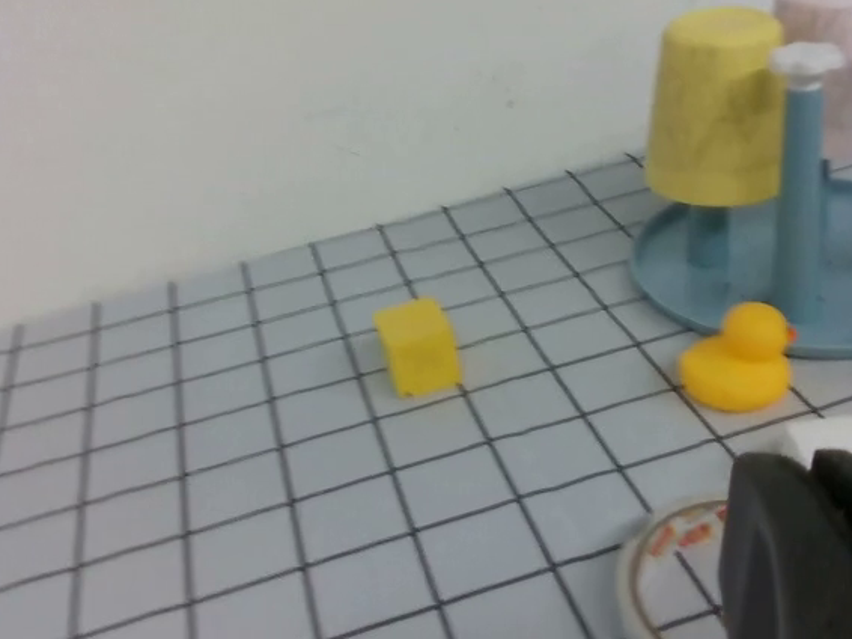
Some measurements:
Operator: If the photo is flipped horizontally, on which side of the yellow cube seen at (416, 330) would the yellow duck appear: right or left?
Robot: left
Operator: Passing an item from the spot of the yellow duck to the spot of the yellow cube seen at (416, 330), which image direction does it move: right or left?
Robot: left
